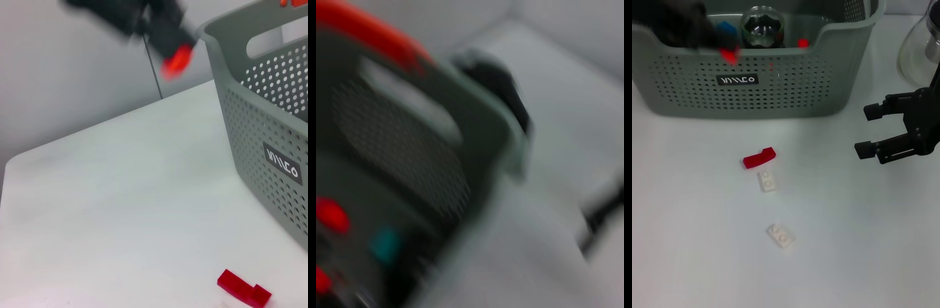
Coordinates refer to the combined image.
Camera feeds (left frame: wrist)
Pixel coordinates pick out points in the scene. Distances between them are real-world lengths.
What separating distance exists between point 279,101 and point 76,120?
422 millimetres

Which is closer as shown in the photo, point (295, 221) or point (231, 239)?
point (295, 221)

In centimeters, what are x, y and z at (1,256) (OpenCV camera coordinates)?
(-19.7, 13.3, 51.1)

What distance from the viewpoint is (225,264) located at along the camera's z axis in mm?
398

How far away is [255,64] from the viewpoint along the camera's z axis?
48.4 centimetres

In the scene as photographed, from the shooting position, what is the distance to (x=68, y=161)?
676mm

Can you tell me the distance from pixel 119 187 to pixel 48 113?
0.28m

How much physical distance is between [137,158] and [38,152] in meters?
0.23

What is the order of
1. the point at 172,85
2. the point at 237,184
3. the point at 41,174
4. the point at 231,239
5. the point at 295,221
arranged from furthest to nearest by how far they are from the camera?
the point at 172,85
the point at 41,174
the point at 237,184
the point at 231,239
the point at 295,221

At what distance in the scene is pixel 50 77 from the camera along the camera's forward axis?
734 mm

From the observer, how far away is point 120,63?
0.76 meters

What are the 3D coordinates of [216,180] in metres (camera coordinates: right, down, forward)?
(0.083, 0.035, 0.516)

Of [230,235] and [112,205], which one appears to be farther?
[112,205]

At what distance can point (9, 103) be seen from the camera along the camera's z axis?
2.419 feet

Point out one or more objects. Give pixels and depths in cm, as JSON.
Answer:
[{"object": "pale wall", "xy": [48, 84], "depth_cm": 73.9}]

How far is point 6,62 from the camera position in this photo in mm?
701

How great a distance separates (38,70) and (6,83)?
0.06 meters

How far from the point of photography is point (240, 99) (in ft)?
1.23
